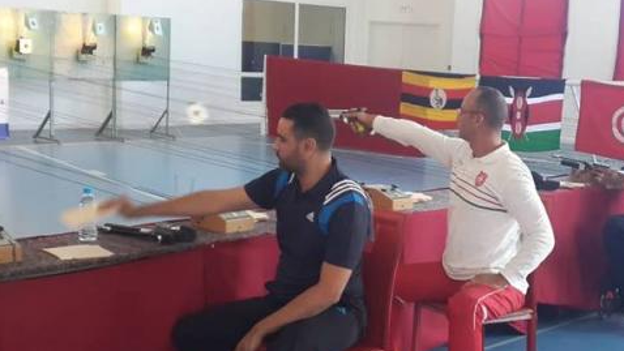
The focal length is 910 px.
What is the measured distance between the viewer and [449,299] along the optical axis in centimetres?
322

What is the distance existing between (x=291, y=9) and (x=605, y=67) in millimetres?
4817

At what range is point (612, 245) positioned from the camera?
14.6ft

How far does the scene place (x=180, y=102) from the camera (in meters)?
13.1

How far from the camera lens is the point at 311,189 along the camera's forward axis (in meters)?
2.79

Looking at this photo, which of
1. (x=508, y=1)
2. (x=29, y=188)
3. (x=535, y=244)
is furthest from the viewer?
(x=508, y=1)

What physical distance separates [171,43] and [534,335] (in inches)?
394

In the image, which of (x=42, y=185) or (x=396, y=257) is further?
(x=42, y=185)

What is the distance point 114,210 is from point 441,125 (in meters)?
6.78

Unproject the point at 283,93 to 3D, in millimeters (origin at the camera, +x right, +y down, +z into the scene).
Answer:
(-321, -954, 10693)

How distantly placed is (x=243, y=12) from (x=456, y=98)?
5.17 metres

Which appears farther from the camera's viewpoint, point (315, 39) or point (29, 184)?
point (315, 39)

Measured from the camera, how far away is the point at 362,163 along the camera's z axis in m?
9.46

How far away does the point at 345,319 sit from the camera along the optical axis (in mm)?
2759

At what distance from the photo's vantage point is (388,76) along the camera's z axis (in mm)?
9886

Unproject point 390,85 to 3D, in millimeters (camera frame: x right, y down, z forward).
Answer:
(856, -974, 9881)

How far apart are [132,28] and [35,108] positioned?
1555 mm

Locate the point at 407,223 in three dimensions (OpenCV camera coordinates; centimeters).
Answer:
(40, 20, 375)

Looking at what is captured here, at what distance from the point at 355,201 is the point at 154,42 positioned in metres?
9.66

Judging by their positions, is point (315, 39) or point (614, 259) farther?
point (315, 39)

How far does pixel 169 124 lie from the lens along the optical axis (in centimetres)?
1269

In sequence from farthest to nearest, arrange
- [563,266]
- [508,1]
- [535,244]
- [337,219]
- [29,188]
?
[508,1]
[29,188]
[563,266]
[535,244]
[337,219]

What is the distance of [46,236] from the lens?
9.99 feet
